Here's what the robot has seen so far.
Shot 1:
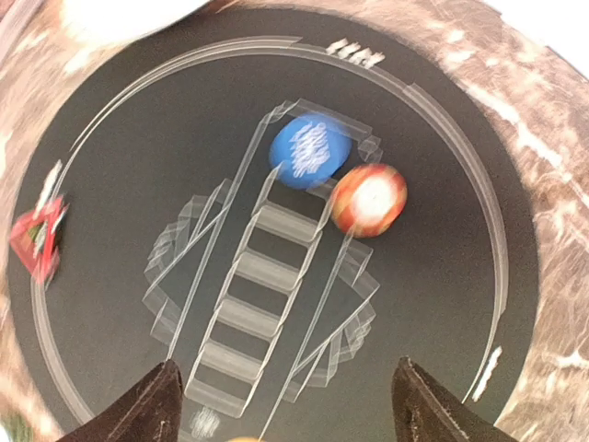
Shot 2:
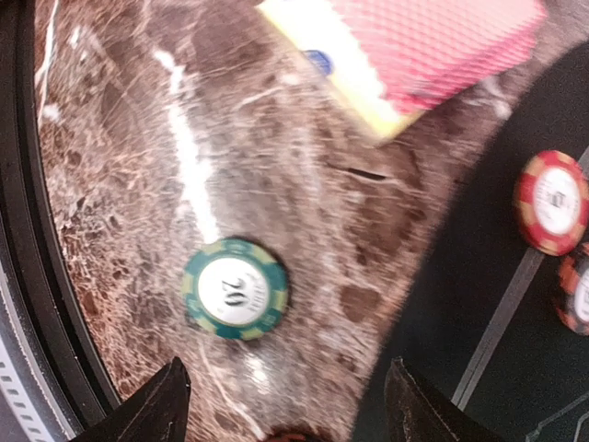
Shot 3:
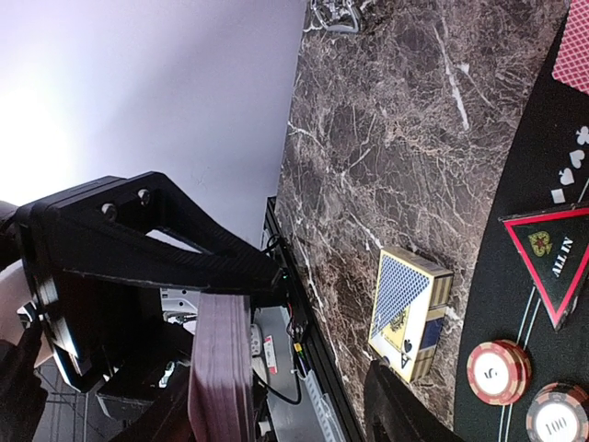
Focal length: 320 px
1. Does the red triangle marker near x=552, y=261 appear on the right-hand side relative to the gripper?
yes
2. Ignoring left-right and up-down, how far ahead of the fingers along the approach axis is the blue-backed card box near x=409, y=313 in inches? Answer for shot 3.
3.9
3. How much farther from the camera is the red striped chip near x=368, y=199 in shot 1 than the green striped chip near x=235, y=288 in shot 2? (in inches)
3.6
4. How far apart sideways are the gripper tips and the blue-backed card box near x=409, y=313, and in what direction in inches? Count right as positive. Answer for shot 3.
3.5
